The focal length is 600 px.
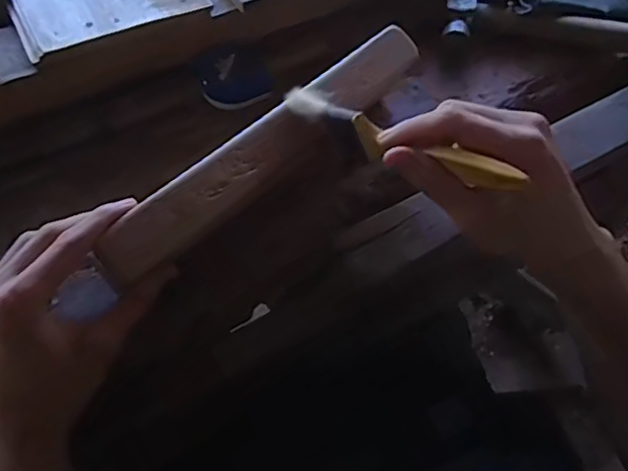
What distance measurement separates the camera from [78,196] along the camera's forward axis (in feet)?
1.567

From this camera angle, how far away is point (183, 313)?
1.369ft

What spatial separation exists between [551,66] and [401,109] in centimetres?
18.7

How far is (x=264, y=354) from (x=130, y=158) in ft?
0.654

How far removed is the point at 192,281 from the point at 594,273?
0.875 feet

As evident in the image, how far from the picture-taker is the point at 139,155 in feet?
1.649

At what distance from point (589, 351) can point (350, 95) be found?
0.787 ft

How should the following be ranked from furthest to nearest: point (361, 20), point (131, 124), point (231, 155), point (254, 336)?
1. point (361, 20)
2. point (131, 124)
3. point (254, 336)
4. point (231, 155)

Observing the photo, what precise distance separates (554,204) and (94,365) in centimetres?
28.9

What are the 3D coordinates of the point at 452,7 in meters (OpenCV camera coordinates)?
(0.134, -0.220, 0.578)

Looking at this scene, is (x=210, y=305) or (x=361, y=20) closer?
(x=210, y=305)

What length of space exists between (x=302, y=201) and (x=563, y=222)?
199 millimetres

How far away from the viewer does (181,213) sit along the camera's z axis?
1.240 feet

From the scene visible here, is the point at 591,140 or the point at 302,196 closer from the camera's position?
the point at 302,196

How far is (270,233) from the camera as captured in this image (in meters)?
0.468

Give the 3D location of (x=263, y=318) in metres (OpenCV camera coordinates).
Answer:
(-0.038, 0.063, 0.453)

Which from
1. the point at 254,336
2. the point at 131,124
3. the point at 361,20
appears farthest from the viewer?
the point at 361,20

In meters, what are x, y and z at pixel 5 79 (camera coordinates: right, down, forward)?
(-0.237, -0.120, 0.460)

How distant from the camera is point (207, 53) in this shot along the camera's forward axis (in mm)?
534

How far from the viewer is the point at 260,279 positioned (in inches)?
18.03

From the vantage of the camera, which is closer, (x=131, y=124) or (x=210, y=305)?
(x=210, y=305)

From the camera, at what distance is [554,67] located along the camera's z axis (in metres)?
0.610

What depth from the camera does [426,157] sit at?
354 mm
